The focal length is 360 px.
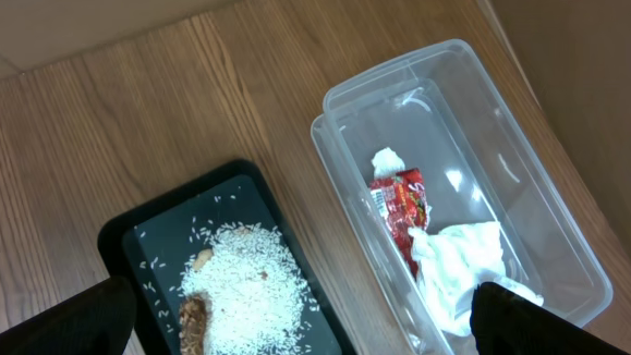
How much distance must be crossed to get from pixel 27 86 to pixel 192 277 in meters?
0.303

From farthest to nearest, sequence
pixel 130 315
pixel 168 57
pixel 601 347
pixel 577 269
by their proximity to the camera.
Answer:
pixel 168 57 → pixel 577 269 → pixel 130 315 → pixel 601 347

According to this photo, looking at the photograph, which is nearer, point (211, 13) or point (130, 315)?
point (130, 315)

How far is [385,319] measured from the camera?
42.5 centimetres

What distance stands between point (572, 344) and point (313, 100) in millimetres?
427

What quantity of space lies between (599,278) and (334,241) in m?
0.275

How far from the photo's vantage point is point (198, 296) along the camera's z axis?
0.393m

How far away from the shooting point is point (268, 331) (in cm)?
39.8

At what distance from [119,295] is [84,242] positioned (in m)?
0.367

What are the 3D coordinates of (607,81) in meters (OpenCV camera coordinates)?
(0.345, -0.114, 0.422)

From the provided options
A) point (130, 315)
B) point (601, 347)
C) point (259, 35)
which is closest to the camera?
point (601, 347)

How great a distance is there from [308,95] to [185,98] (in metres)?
0.157

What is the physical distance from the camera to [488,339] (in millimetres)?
90

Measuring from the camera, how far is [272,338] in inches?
15.65

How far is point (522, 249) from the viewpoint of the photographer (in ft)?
1.500

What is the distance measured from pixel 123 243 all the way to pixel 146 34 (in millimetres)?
266

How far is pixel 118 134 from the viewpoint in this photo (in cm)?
41.5

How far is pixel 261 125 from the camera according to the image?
0.448 m

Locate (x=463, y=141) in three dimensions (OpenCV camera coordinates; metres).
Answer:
(0.198, -0.049, 0.477)

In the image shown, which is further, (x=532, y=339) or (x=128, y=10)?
(x=128, y=10)

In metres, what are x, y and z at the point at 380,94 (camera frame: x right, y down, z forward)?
(0.085, -0.108, 0.460)

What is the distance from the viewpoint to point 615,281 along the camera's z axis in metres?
0.483

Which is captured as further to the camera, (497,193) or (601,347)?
(497,193)
